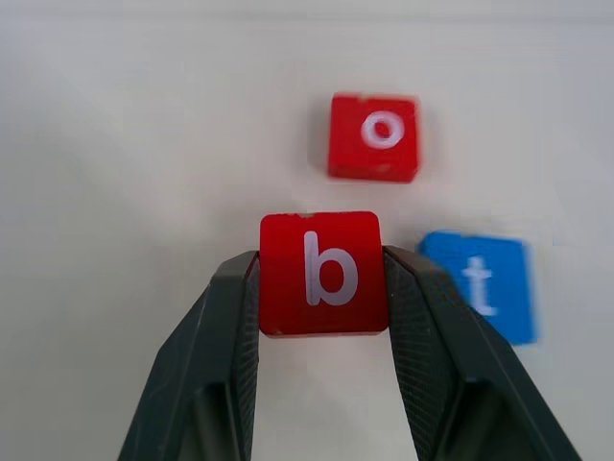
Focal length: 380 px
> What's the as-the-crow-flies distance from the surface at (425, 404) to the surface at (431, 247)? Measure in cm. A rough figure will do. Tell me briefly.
The estimated distance from the surface at (431, 247) to the surface at (425, 404) is 6 centimetres.
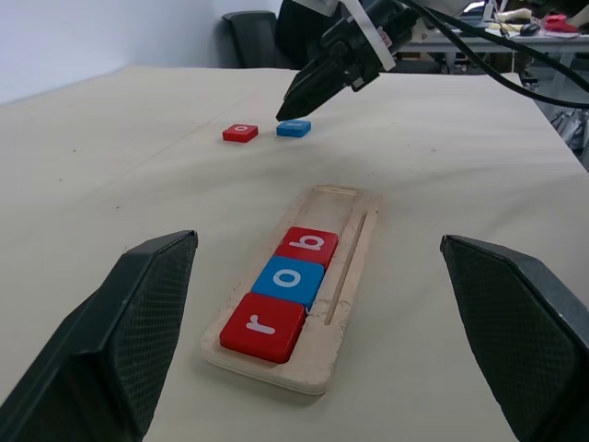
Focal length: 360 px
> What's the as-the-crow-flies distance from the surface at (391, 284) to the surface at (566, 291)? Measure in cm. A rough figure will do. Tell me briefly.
The estimated distance from the surface at (566, 291) to the surface at (391, 284) is 15 centimetres.
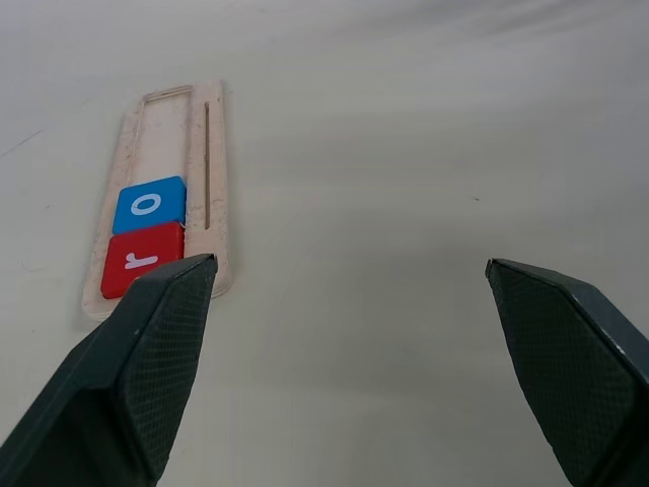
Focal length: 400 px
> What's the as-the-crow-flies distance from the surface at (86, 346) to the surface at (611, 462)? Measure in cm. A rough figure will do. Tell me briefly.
The estimated distance from the surface at (611, 462) to the surface at (86, 346) is 8 centimetres.
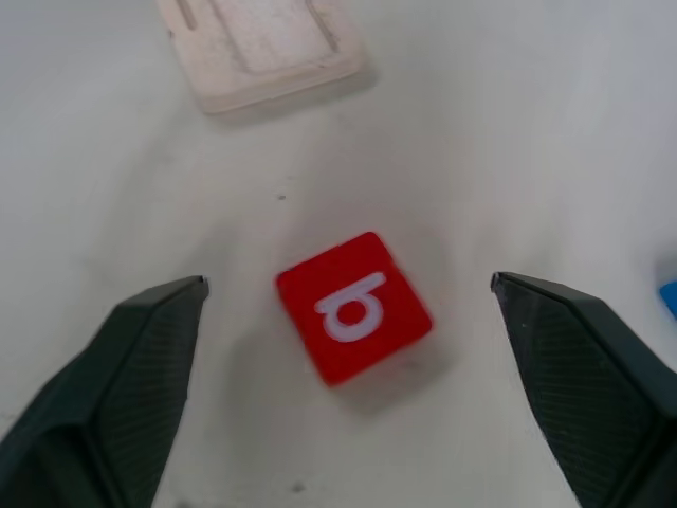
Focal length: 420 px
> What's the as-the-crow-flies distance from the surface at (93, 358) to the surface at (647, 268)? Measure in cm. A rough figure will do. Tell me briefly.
The estimated distance from the surface at (647, 268) to the surface at (93, 358) is 16 centimetres.
